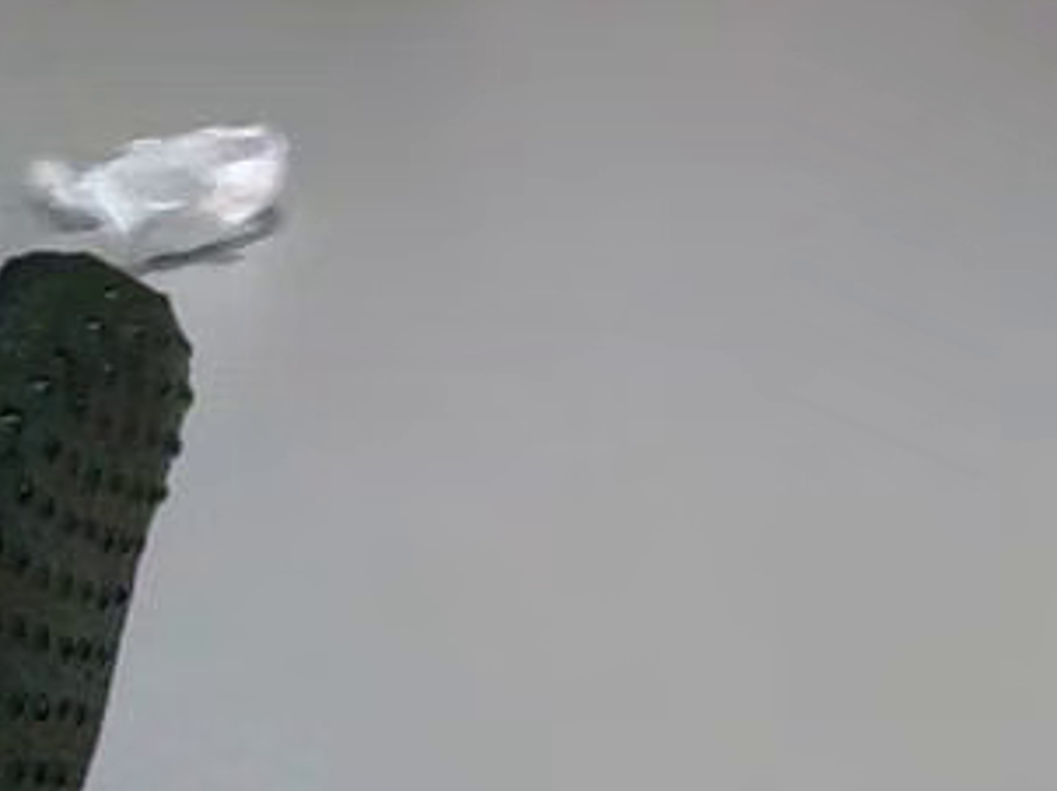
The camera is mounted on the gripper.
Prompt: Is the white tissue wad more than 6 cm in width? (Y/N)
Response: N

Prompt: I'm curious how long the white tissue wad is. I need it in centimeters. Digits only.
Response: 5.9

